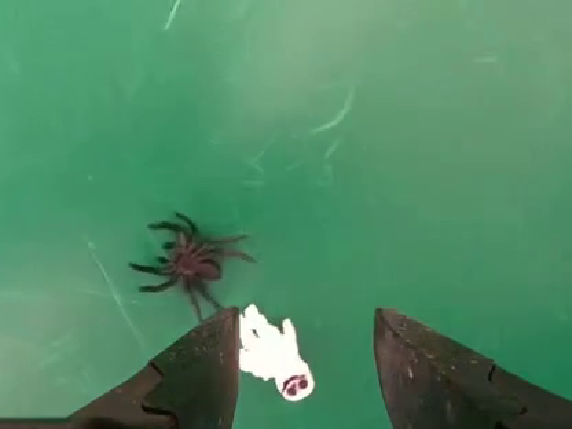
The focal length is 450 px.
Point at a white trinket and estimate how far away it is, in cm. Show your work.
Position in the image: (274, 351)
Opposite edges: (259, 377), (293, 326)
Size in the image = √((293 − 259)² + (377 − 326)²) = 61 px
Real size ≈ 2.0 cm
Depth = focal length × real size / size in the image = 450 × 2.0 / 61 = 14.8 cm
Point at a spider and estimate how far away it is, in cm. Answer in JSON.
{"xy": [190, 261], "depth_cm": 13.5}
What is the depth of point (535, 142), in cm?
14.6
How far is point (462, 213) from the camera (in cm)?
15.0
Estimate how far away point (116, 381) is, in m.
0.144
